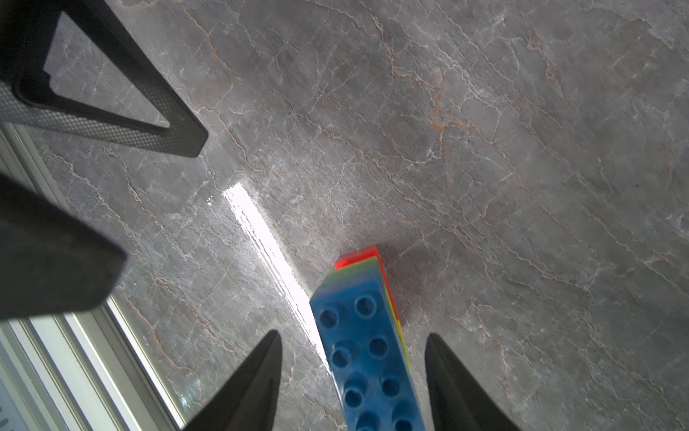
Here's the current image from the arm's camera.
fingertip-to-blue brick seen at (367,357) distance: 1.1cm
